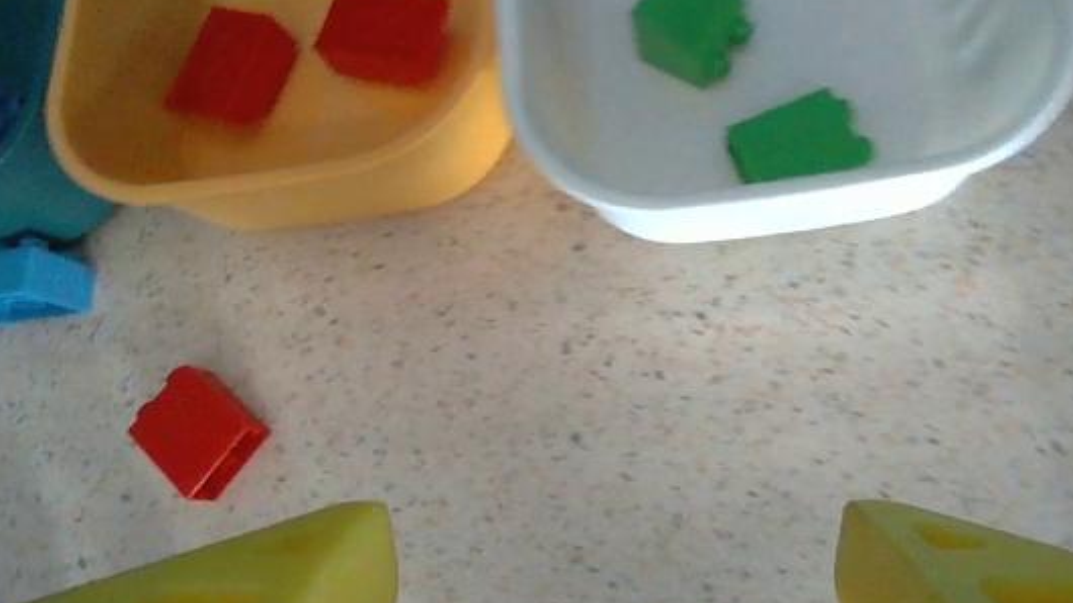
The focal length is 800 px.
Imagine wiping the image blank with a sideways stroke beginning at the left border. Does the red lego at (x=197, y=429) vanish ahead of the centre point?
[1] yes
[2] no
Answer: 1
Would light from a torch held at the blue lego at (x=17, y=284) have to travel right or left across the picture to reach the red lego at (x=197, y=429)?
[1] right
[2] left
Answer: 1
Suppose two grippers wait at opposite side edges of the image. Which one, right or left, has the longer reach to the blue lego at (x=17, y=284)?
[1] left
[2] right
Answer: 2
